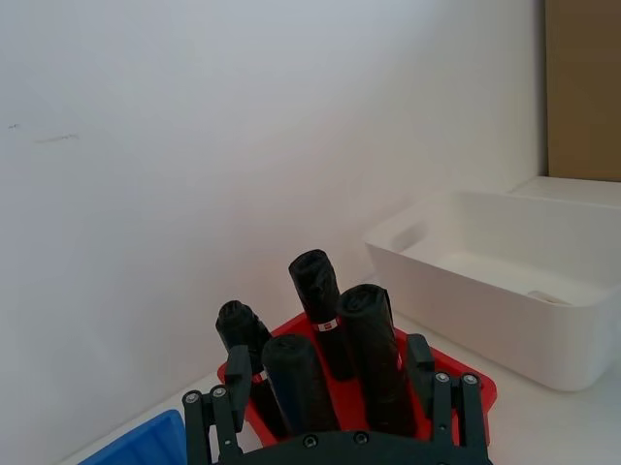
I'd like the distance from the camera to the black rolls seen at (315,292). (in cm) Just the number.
38.6
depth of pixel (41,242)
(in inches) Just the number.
15.8
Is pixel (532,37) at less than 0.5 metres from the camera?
nope
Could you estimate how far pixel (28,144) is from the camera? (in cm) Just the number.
38.3
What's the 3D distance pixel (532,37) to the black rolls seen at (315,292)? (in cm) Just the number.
72.2
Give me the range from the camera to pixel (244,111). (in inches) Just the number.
19.4
